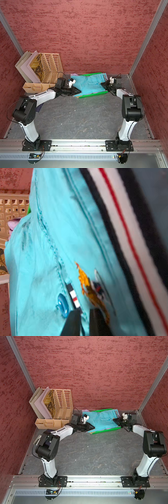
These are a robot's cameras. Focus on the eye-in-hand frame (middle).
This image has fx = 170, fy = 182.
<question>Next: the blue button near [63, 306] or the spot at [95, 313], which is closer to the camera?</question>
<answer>spot at [95, 313]</answer>
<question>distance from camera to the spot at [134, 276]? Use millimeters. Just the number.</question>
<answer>73</answer>
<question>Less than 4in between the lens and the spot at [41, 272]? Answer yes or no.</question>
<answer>No.</answer>
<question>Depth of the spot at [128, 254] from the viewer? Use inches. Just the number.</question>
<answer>2.8</answer>
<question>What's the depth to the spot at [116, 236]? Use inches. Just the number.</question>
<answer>2.9</answer>
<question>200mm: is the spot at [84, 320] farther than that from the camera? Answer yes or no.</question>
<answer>No.</answer>
